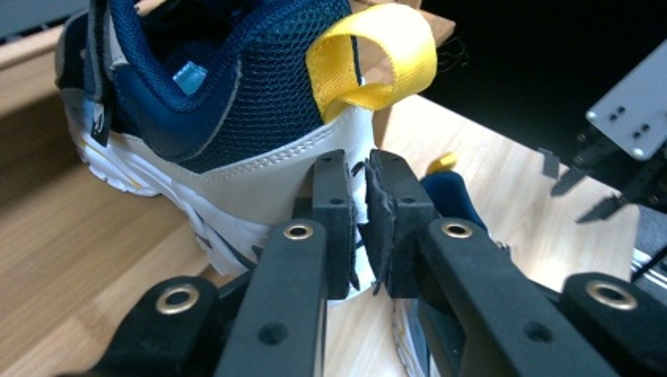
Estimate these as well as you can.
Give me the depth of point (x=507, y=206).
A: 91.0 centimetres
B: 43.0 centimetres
B: 43.0 centimetres
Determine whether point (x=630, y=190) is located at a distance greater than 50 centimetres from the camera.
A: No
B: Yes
A: No
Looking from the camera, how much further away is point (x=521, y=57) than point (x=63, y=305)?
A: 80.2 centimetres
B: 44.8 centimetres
A: 80.2 centimetres
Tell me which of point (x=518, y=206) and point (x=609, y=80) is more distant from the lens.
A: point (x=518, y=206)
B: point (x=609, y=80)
B: point (x=609, y=80)
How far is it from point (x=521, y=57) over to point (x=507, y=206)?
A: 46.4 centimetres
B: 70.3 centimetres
B: 70.3 centimetres
